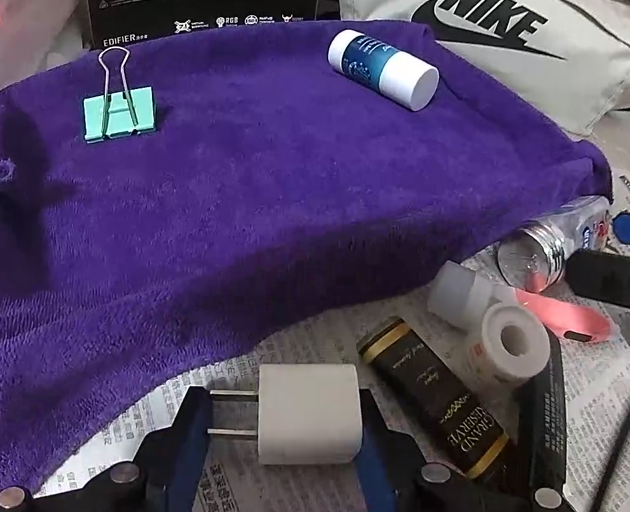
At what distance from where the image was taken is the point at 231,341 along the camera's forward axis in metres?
0.12

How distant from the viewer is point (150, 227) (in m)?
0.16

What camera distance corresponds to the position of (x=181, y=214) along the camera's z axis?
16.2 cm

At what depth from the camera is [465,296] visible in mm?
137

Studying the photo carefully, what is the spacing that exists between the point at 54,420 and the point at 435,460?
12.3 centimetres

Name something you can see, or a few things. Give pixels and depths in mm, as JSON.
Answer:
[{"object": "white-and-blue bottle", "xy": [381, 62], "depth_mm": 238}, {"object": "white cap", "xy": [462, 293], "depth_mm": 138}, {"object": "black-and-gold box", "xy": [437, 399], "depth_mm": 120}, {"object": "purple towel", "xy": [220, 214], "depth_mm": 165}, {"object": "white plug charger", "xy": [308, 415], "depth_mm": 96}, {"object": "white tape roll", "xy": [513, 343], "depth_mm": 119}]

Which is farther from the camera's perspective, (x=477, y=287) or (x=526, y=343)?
(x=477, y=287)

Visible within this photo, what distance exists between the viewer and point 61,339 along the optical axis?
0.281ft

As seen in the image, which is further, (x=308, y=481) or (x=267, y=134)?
(x=267, y=134)

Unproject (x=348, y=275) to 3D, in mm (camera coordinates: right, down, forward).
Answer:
(11, 6, 132)

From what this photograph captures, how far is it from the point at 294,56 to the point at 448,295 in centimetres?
21.7

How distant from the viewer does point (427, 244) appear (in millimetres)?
143

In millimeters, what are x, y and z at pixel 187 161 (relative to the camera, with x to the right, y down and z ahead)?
(-63, -48, 185)

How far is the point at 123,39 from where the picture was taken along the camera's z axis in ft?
0.90

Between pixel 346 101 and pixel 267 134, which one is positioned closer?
pixel 267 134

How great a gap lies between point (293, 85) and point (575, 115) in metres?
0.28

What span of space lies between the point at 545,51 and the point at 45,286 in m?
0.40

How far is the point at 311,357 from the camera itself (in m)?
0.13
